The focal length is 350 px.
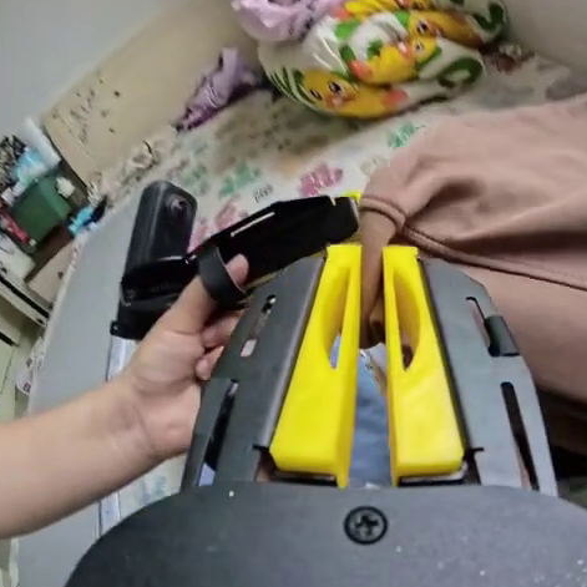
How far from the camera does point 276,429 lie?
71 mm

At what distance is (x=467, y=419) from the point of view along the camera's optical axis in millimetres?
62

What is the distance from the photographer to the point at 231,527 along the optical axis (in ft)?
0.164

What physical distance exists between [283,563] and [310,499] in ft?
0.037

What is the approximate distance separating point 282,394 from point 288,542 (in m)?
0.033

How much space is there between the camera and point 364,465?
0.334 m

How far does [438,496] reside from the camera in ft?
0.155

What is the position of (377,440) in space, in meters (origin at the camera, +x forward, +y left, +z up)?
(0.341, -0.080, -0.153)

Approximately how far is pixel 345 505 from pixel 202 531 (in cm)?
2.3

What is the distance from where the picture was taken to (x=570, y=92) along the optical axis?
55.2 centimetres

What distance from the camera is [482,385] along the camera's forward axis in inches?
2.60

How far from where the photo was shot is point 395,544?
43mm

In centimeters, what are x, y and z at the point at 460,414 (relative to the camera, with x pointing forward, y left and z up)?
(6.4, -3.3, -2.5)

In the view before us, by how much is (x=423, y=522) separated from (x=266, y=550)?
2.4 cm

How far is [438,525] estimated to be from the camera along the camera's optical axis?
1.71 inches

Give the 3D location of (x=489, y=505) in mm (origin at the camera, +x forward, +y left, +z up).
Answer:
(43, -28, -34)
